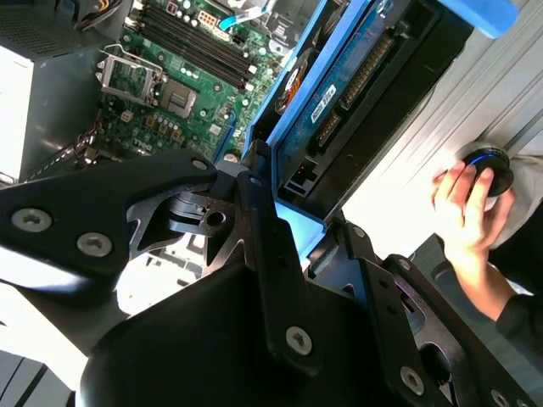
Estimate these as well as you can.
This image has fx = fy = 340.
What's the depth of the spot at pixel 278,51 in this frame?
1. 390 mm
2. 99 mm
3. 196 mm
1. 390 mm
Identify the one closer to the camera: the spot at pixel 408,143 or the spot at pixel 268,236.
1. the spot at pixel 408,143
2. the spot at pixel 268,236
2. the spot at pixel 268,236
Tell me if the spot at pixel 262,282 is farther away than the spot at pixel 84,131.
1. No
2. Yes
1. No
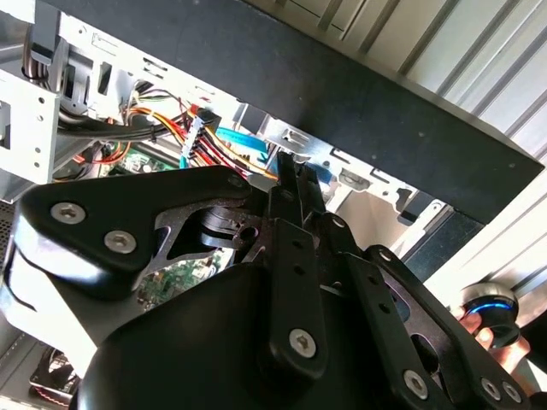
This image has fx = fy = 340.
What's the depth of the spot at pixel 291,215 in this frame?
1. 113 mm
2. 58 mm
1. 113 mm
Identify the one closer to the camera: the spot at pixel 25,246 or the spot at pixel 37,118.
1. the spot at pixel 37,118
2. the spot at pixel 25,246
2. the spot at pixel 25,246
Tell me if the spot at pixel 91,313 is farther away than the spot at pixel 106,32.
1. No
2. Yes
1. No
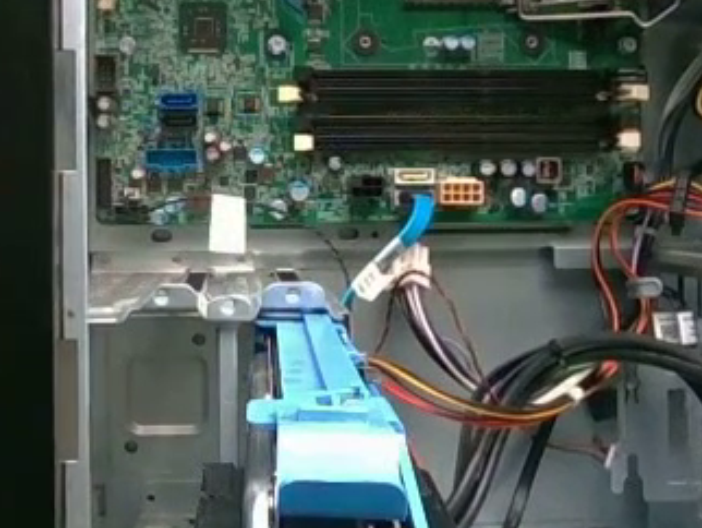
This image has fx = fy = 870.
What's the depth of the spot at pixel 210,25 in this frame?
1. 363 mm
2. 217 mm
1. 363 mm
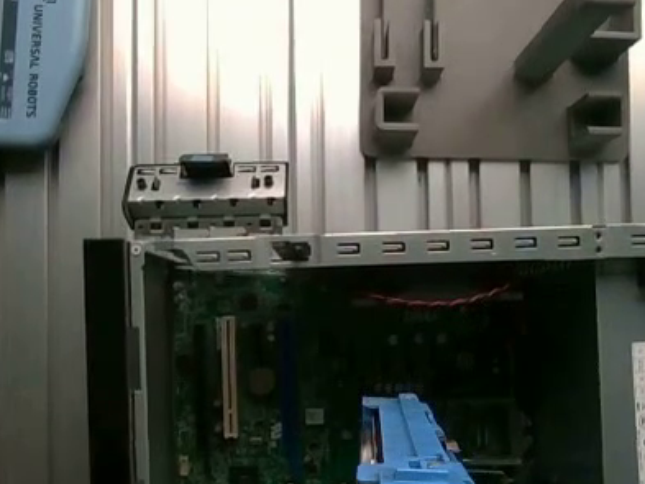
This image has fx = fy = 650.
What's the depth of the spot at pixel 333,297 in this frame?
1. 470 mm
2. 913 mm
1. 470 mm
